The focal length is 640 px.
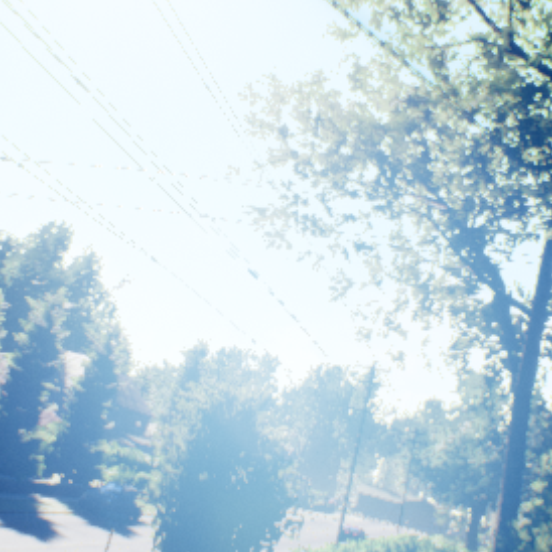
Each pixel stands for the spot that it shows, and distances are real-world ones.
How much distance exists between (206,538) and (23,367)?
2279 cm

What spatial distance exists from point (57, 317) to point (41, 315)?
1171 mm

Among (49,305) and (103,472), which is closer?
(49,305)

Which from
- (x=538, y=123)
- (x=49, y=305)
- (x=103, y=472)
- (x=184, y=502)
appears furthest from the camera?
(x=103, y=472)

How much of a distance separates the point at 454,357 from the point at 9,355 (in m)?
23.1

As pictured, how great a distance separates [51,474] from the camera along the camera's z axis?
41130mm

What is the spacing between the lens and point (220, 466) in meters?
14.9

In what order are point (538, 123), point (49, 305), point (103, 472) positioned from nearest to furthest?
1. point (538, 123)
2. point (49, 305)
3. point (103, 472)

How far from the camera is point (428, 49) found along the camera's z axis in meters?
19.8

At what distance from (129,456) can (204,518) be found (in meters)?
43.2

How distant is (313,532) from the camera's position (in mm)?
58904

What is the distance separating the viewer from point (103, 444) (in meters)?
41.1

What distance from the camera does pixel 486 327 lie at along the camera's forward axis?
2117cm

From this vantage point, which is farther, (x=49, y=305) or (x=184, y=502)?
(x=49, y=305)

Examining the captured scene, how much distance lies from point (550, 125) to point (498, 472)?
6984cm

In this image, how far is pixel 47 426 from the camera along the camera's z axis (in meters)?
39.6

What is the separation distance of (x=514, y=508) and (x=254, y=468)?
8.26 metres

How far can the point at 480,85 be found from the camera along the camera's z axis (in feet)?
61.6

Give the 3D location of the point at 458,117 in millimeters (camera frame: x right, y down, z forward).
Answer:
(5432, -4755, 19817)

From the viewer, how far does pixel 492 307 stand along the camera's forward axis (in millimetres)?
22030

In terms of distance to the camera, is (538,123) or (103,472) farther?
(103,472)

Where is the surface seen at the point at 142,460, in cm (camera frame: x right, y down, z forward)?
(-1175, 1599, 5515)

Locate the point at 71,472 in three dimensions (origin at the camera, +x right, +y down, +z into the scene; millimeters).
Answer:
(-12659, 12097, 38903)
